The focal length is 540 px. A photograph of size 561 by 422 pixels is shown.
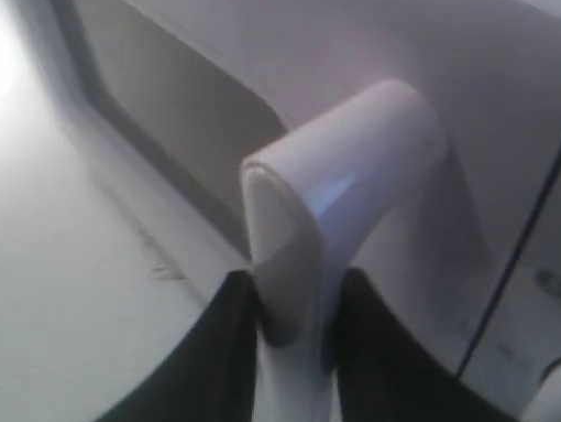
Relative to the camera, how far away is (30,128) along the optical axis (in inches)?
13.96

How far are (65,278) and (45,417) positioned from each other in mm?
69

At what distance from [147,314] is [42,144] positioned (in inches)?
5.79

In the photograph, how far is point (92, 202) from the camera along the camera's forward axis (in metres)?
0.314

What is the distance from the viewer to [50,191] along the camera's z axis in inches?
12.63

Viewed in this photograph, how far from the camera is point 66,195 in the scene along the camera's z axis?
31.9cm

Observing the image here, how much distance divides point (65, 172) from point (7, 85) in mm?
104

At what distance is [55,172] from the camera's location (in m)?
0.330

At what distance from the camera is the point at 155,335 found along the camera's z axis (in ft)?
0.852

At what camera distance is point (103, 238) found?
29.8cm

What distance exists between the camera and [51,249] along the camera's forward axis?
0.296 meters

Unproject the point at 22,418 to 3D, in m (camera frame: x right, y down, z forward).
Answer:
(-0.112, 0.089, 0.245)

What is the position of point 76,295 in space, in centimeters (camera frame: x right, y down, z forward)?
(-10.2, 4.2, 27.8)

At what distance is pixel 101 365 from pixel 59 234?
84 millimetres

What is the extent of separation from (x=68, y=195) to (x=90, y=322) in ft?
0.282

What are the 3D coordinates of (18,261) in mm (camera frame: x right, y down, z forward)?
(-138, 26, 293)

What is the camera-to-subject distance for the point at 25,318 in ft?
0.894

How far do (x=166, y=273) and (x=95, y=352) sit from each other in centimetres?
4.9
